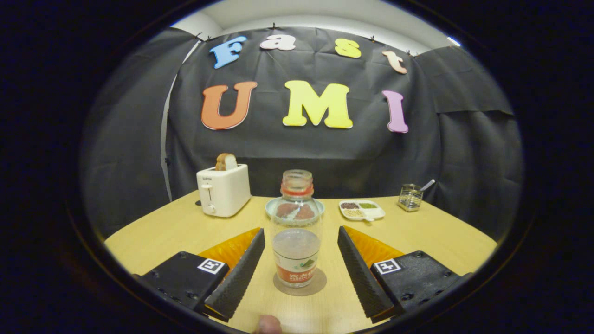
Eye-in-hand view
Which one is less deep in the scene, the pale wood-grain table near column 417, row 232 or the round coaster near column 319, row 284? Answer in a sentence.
In the comparison between the pale wood-grain table near column 417, row 232 and the round coaster near column 319, row 284, the closer to the camera is the round coaster.
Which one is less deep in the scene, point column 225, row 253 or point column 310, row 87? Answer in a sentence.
In the comparison between point column 225, row 253 and point column 310, row 87, the closer to the camera is point column 225, row 253.
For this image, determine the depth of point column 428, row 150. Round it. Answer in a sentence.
Seen from the camera, point column 428, row 150 lies at a depth of 75 cm.
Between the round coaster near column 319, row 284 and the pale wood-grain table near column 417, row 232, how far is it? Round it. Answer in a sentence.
Measured point to point, the pale wood-grain table near column 417, row 232 and the round coaster near column 319, row 284 are 33 cm apart.
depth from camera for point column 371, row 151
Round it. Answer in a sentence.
Along the camera's viewing axis, point column 371, row 151 is 70 cm out.
